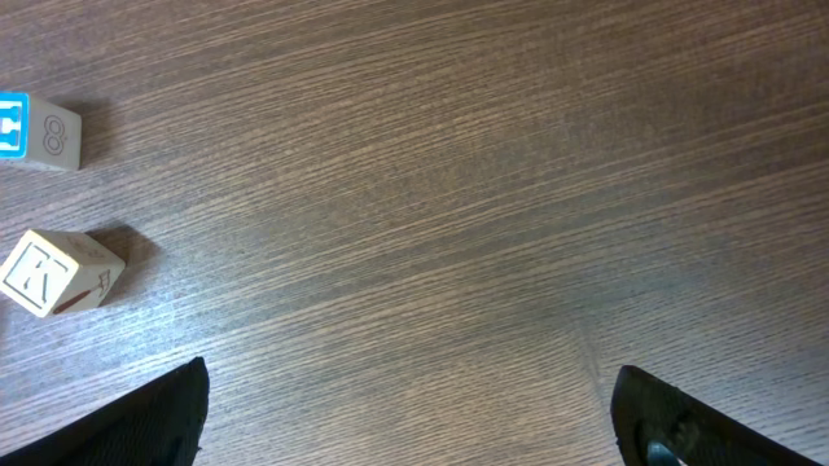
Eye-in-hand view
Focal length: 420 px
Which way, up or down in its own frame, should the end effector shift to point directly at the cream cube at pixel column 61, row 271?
Down
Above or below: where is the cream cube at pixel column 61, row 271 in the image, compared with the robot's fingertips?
Above
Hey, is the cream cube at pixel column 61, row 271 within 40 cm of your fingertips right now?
Yes
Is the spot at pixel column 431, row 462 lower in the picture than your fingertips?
Yes
